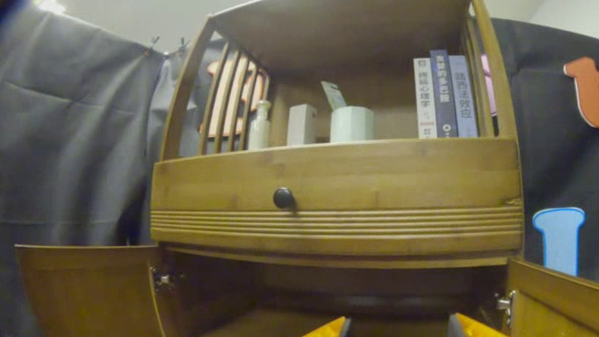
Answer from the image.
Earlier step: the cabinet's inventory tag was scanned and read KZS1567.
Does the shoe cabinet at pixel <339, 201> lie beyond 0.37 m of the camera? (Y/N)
N
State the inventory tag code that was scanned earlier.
KZS1567
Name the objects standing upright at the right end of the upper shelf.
Books
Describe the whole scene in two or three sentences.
A wooden cabinet stands in front of dark fabric, with an open shelf on top holding books, a pale round container and a few other small items. Below the shelf is a closed drawer, and the doors of the lower compartment are swung open. The orange-and-black tips of a gripper show at the bottom edge.
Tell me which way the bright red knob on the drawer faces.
The knob is black, not red; it faces the camera.
